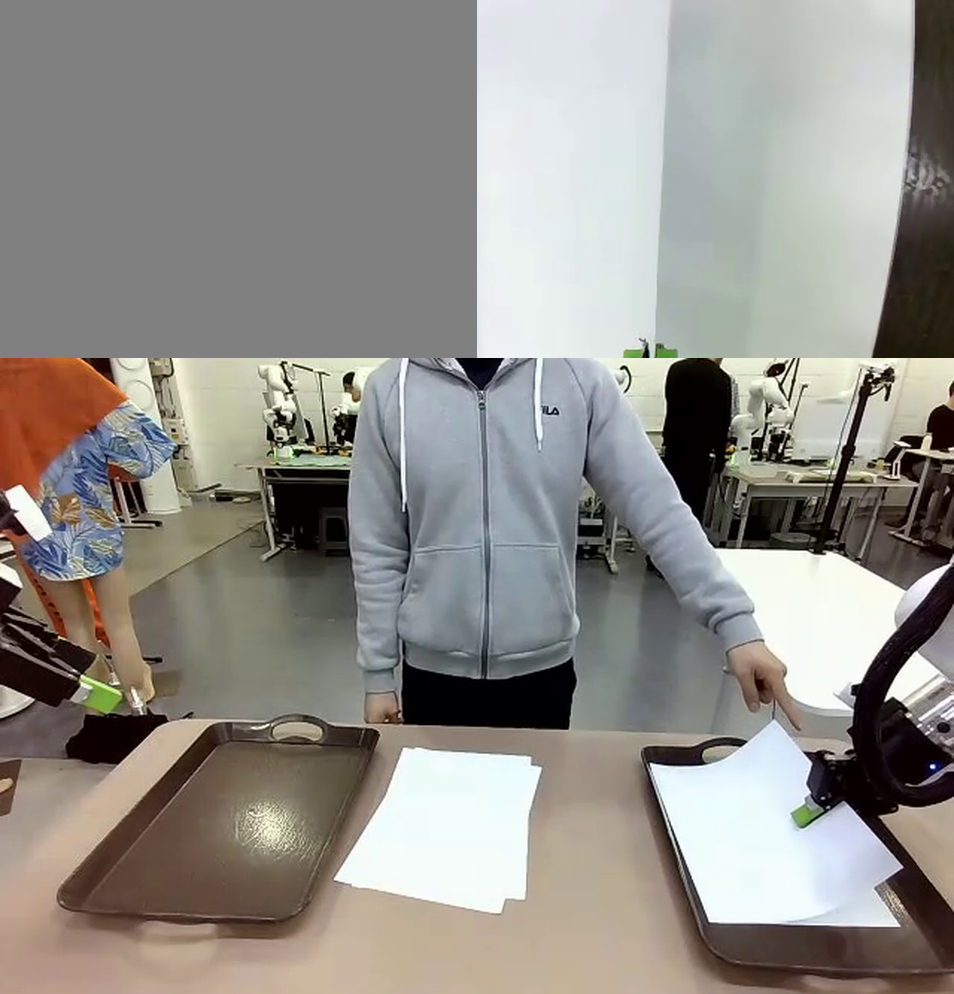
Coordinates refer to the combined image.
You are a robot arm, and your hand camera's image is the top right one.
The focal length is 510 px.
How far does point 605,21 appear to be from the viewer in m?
0.19

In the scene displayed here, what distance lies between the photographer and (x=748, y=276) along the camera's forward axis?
0.17 metres

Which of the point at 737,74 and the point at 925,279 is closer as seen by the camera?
the point at 925,279

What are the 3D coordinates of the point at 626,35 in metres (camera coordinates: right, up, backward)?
(-0.032, 0.055, -0.185)

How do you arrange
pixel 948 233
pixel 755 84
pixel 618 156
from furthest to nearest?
pixel 618 156 → pixel 755 84 → pixel 948 233

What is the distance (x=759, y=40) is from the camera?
0.16 meters

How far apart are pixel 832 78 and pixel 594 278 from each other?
0.416 ft

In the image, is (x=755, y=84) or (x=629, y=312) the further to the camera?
(x=629, y=312)

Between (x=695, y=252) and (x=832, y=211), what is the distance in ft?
0.18

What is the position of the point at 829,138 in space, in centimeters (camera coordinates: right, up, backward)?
(3.6, 1.3, -15.5)

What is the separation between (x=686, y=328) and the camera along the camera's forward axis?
0.618ft

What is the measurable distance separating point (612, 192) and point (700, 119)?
4.9 centimetres

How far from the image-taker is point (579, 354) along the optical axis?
21.8cm

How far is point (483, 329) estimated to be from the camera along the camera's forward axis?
0.25 m

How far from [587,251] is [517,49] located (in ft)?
0.32

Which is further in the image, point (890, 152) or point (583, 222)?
point (583, 222)

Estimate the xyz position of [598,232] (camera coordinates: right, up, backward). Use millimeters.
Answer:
(-48, -22, -203)

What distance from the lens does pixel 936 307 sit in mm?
144

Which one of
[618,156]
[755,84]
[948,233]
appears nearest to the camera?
[948,233]

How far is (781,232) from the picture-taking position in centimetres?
16.6

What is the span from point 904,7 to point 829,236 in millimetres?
75

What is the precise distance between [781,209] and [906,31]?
70 mm

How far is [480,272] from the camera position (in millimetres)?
245
